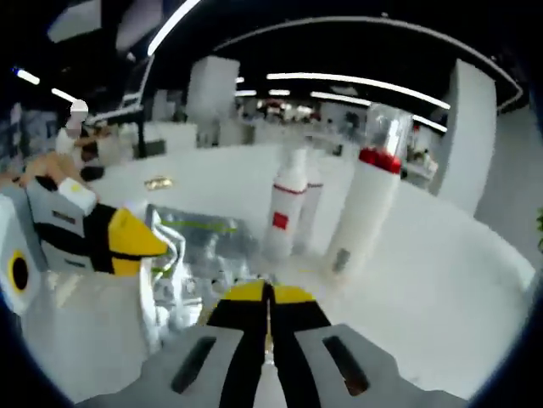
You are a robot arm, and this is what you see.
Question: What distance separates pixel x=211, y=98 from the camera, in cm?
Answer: Around 368.4 cm.

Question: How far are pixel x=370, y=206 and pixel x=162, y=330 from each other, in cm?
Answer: Looks like 19.4 cm.

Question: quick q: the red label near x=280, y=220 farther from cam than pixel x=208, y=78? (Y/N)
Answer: N

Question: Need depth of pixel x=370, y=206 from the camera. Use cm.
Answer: Approximately 12.8 cm.

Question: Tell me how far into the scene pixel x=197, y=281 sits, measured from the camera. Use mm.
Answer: About 144 mm from the camera.

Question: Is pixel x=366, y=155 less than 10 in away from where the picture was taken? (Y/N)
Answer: Y

